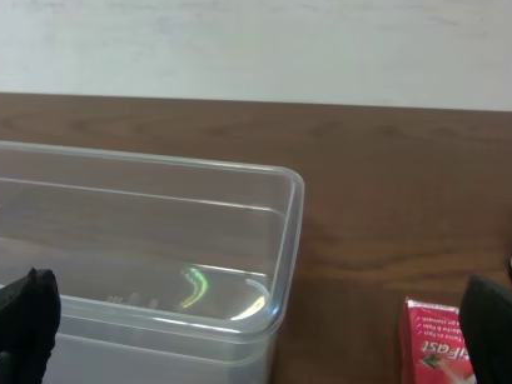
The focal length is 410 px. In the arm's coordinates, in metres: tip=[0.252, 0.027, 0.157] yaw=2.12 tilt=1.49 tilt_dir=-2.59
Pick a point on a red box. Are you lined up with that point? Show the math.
Red box: pixel (436, 364)
Going straight down, the gripper lands: below the image
Error right in the image: about 0.090 m
Error up in the image: about 0.074 m
Image right, in the arm's axes = (cos(yaw), sin(yaw)) = (cos(2.12), sin(2.12)) = (-0.522, 0.853)
Image up, in the arm's axes = (-sin(yaw), cos(yaw)) = (-0.853, -0.522)
Move = error right * image right + error up * image up = 0.090 * (-0.522, 0.853) + 0.074 * (-0.853, -0.522) = (-0.110, 0.038) m
Goal = tip + move = (0.252, 0.027) + (-0.110, 0.038) = (0.142, 0.065) m
Distance to move = sqrt((-0.110)^2 + 0.038^2) = 0.116 m
Lined up (within 0.02 m)? 0.116 >= 0.02, so no
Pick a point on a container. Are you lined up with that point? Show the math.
Container: pixel (160, 233)
Going straight down, the gripper lands: below the image
Error right in the image: about -0.088 m
Error up in the image: about 0.190 m
Image right, in the arm's axes = (cos(yaw), sin(yaw)) = (cos(2.12), sin(2.12)) = (-0.522, 0.853)
Image up, in the arm's axes = (-sin(yaw), cos(yaw)) = (-0.853, -0.522)
Move = error right * image right + error up * image up = -0.088 * (-0.522, 0.853) + 0.190 * (-0.853, -0.522) = (-0.116, -0.174) m
Goal = tip + move = (0.252, 0.027) + (-0.116, -0.174) = (0.136, -0.147) m
Distance to move = sqrt((-0.116)^2 + (-0.174)^2) = 0.209 m
Lined up (within 0.02 m)? 0.209 >= 0.02, so no
